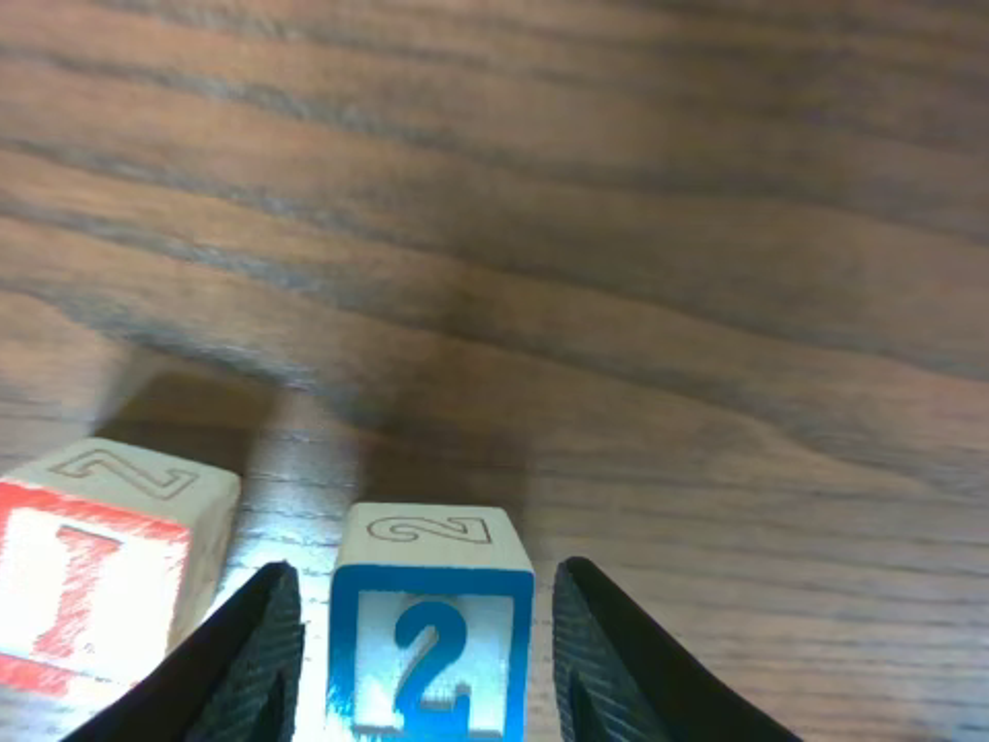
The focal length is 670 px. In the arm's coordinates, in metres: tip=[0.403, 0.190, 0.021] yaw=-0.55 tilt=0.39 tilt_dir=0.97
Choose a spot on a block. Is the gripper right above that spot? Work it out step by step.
Block: at (431, 606)
Where the gripper would land: (416, 612)
Gap right in the picture ≈ 0.002 m
Gap up in the picture ≈ 0.000 m
Picture right, in the arm's axes = (cos(yaw), sin(yaw)) = (cos(-0.55), sin(-0.55)) = (0.853, -0.523)
Picture up, in the arm's axes = (-sin(yaw), cos(yaw)) = (0.523, 0.853)
Move = gap right × picture right + gap up × picture up = 0.002 × (0.853, -0.523) + 0.000 × (0.523, 0.853) = (0.002, -0.001) m
Goal = tip + move = (0.403, 0.190) + (0.002, -0.001) = (0.405, 0.189) m
Distance to move = √(0.002² + (-0.001)²) = 0.002 m
Lined up (within 0.02 m)? 0.002 < 0.02, so yes
